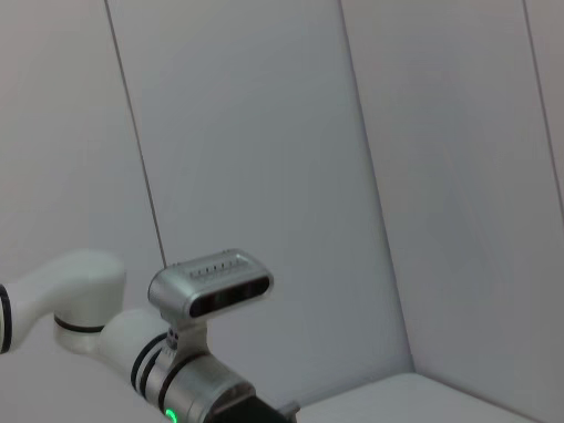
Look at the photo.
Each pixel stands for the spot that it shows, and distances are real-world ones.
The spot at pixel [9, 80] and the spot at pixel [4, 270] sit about 24.0 cm from each other.
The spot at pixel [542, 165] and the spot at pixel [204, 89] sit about 47.9 cm from each other.
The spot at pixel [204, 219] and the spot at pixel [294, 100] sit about 22.3 cm from each other.
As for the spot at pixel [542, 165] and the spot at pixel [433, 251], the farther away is the spot at pixel [433, 251].
